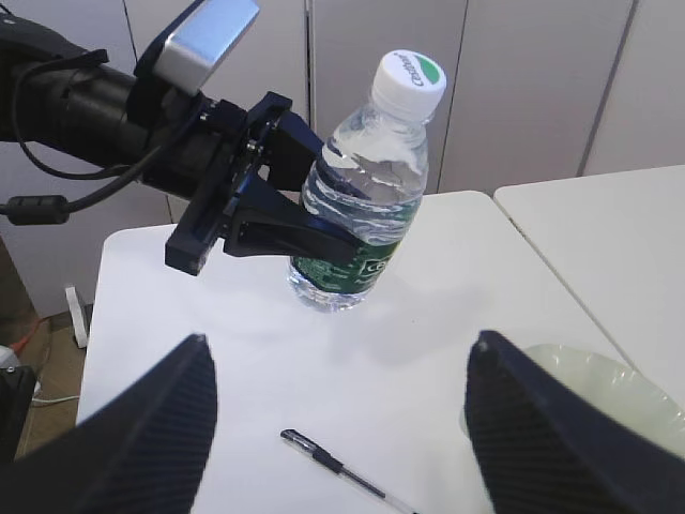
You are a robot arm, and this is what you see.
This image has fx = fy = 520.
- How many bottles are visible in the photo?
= One
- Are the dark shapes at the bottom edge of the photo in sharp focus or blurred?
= Blurred
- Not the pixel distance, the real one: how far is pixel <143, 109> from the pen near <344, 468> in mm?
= 367
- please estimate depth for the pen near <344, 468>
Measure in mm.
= 501
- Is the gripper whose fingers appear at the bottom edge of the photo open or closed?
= Open
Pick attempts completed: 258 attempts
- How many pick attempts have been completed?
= A total of 258 pick attempts have been completed.
